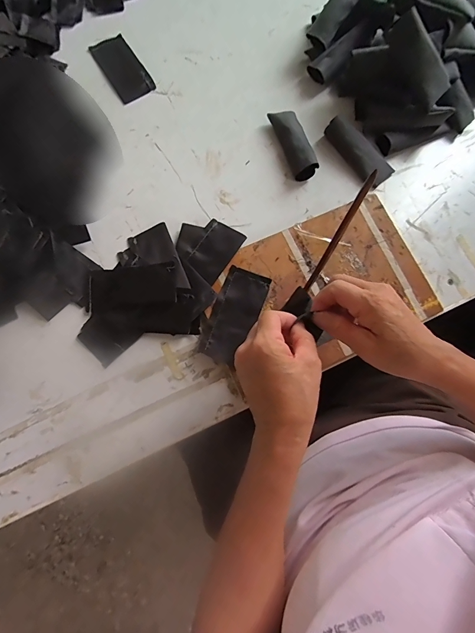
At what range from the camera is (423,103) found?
436 mm

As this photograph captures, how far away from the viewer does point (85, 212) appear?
1.437ft

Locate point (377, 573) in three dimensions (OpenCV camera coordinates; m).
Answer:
(0.085, 0.156, 0.204)

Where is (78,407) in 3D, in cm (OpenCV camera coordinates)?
(-18.9, 10.9, 39.5)

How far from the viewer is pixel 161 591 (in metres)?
1.068

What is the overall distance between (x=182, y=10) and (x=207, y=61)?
0.107 metres

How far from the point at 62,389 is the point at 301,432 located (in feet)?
0.968

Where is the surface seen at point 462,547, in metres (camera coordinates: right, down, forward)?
(0.137, 0.141, 0.205)

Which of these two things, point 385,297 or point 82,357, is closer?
point 385,297

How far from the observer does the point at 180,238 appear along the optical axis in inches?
17.06

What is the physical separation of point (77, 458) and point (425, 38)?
25.30 inches

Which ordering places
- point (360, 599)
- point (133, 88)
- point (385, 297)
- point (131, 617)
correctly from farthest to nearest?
point (131, 617), point (133, 88), point (385, 297), point (360, 599)

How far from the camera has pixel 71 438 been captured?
1.275 ft

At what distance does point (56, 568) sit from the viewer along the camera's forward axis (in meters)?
1.035

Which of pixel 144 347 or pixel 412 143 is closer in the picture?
pixel 144 347

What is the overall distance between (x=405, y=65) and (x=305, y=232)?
0.237 m

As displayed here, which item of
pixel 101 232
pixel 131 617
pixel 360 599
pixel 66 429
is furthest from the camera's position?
pixel 131 617

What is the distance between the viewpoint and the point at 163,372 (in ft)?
1.325

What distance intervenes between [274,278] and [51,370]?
0.972ft

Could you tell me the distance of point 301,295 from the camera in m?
0.397

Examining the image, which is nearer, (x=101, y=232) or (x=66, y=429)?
(x=66, y=429)

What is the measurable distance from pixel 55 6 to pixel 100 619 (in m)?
1.542

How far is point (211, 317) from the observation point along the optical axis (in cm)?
40.6
